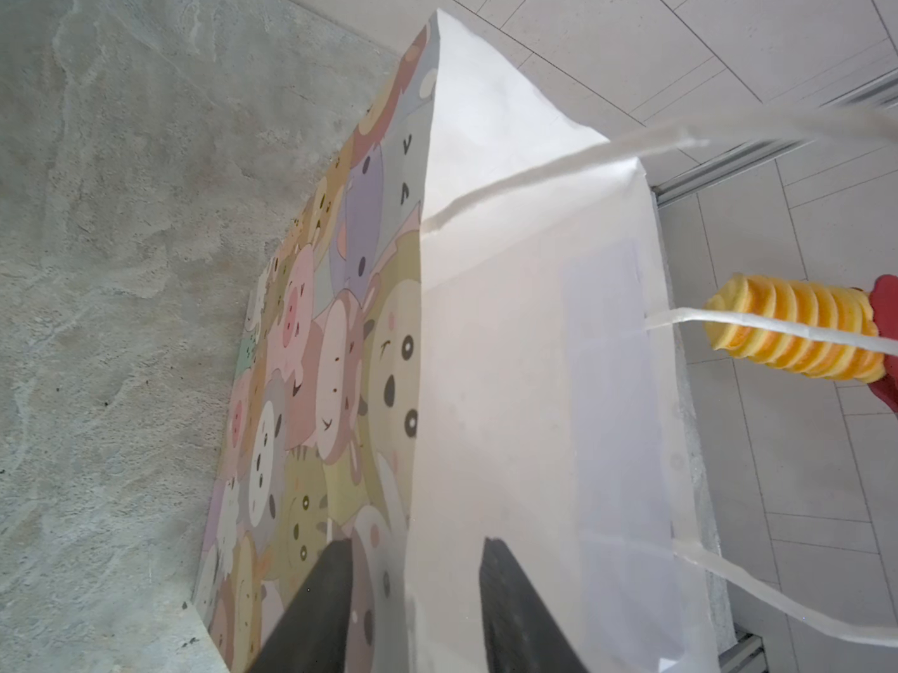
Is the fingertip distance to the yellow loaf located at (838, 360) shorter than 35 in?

yes

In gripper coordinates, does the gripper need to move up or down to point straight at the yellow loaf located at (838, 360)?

down

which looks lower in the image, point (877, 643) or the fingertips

point (877, 643)

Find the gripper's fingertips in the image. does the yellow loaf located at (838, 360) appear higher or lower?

higher

